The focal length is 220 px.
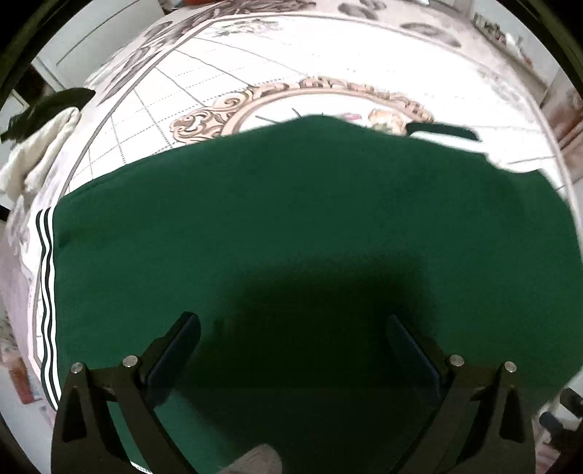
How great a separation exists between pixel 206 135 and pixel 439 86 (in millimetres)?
288

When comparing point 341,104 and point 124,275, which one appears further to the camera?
point 341,104

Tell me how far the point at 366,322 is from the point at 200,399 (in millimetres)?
93

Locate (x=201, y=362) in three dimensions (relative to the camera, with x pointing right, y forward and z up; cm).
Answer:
(-4.6, 9.5, -5.8)

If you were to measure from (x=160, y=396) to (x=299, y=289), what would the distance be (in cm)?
8.0

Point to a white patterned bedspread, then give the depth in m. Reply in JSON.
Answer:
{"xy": [328, 58], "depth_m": 0.202}

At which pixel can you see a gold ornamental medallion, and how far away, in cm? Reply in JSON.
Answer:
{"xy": [302, 98], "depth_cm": 18.3}

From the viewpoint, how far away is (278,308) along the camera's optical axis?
105 mm

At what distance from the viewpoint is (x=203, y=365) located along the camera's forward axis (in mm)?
95

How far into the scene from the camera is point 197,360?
0.314 ft

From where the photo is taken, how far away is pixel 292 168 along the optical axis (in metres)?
0.13

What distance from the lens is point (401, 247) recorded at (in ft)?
0.38

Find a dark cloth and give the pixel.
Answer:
(51,111)

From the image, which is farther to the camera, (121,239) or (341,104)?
(341,104)

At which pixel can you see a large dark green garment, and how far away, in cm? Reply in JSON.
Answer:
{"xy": [292, 219], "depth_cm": 12.1}

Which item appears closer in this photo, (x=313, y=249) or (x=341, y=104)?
(x=313, y=249)

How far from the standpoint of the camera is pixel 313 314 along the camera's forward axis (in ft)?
0.34

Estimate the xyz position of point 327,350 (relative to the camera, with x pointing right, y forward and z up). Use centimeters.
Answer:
(1.6, 9.7, -4.9)

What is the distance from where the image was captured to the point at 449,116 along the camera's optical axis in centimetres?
16.7

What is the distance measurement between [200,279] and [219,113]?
6.82 inches

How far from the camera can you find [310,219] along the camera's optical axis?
12.1cm
